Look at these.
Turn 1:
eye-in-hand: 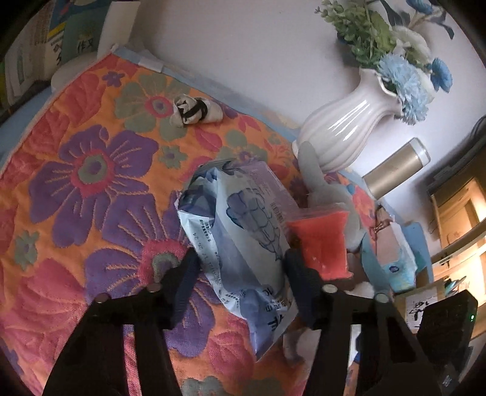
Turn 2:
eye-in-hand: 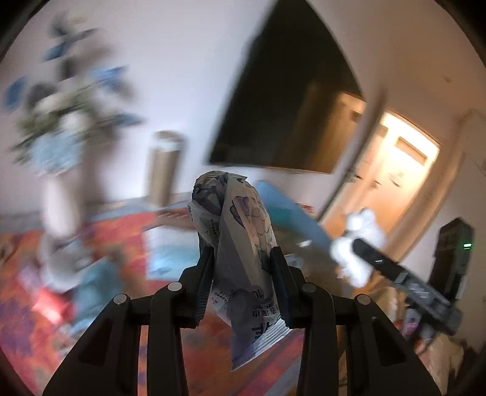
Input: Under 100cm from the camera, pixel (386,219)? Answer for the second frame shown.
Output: no
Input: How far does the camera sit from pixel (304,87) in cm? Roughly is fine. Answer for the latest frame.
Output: 47
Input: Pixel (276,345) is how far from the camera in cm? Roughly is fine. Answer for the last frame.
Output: 27
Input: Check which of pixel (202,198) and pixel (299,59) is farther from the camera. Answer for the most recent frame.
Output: pixel (299,59)
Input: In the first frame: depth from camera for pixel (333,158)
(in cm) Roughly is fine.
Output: 22
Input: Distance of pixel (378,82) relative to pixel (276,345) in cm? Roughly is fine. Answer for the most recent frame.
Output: 168
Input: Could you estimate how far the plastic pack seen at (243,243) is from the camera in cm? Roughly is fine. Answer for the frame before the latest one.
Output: 10
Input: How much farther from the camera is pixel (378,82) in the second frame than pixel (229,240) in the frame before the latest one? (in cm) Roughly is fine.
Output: 82
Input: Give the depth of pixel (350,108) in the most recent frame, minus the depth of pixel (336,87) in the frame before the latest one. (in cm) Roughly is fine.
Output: 50
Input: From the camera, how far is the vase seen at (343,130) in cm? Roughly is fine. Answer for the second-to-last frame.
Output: 19
